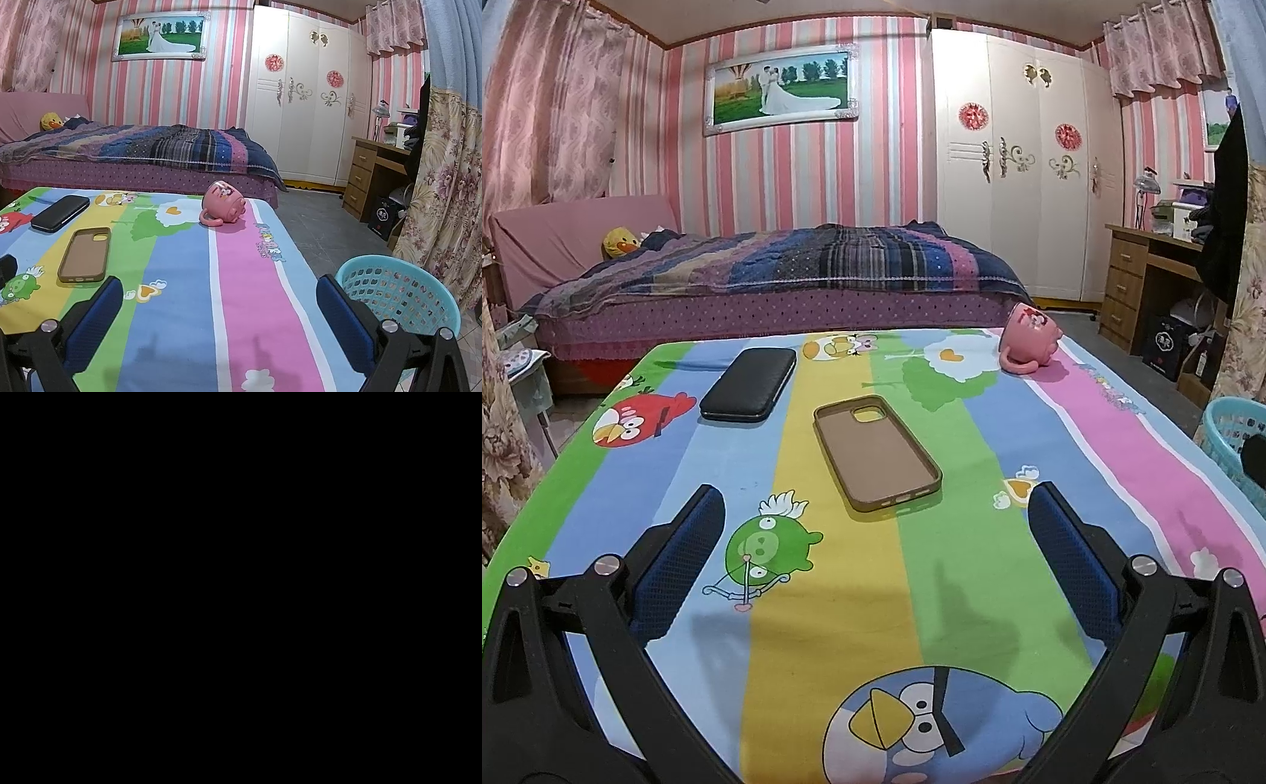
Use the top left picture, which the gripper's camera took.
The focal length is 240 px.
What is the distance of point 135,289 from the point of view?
27.3cm

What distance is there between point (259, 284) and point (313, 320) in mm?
96

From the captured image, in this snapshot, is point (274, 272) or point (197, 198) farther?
point (197, 198)

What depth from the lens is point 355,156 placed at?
2.14 metres

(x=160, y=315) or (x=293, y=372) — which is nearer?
(x=293, y=372)

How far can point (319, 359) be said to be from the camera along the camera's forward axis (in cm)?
20.3

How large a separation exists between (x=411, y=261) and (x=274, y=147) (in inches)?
83.34

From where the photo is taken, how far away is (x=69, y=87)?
7.606ft

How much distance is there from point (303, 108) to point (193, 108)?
1428 mm

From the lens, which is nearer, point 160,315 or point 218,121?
point 160,315

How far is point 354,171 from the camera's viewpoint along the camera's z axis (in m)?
2.15

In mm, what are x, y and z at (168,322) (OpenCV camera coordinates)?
(-81, 145, 234)

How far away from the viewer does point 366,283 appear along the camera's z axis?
1.317ft

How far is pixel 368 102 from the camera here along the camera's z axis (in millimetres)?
2548

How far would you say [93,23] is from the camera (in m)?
2.31

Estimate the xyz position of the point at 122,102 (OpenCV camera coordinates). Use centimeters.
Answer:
(-161.8, -132.1, 282.3)

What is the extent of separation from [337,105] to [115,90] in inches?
114.54

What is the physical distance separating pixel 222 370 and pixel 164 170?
44.44 inches

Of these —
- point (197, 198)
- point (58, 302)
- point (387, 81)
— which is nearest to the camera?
point (58, 302)

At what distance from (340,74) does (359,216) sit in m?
1.71

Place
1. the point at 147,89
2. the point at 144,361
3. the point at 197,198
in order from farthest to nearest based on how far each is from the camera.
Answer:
1. the point at 147,89
2. the point at 197,198
3. the point at 144,361

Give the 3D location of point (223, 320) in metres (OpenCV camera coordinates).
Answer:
(-0.018, 0.146, 0.251)

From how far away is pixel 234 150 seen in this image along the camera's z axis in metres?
1.28
